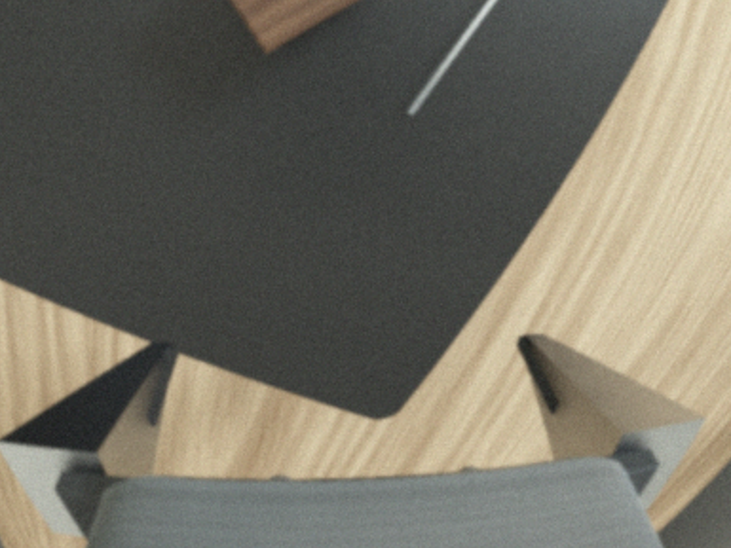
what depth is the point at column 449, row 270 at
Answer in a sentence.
From the lens, the point at column 449, row 270 is about 26.2 cm away.

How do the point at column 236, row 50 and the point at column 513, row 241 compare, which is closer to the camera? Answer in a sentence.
Comparing the point at column 236, row 50 with the point at column 513, row 241, the nearer to the camera is the point at column 236, row 50.

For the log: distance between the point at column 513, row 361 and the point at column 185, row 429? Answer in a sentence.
The direct distance between the point at column 513, row 361 and the point at column 185, row 429 works out to 22.0 cm.

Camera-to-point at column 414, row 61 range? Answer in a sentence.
The point at column 414, row 61 sits 20.7 cm from the camera.

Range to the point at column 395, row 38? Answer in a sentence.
From the look of it, the point at column 395, row 38 is 20.1 cm from the camera.

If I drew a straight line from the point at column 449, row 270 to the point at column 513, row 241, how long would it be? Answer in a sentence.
A straight line from the point at column 449, row 270 to the point at column 513, row 241 would be 3.8 cm long.

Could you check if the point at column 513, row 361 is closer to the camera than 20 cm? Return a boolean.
False

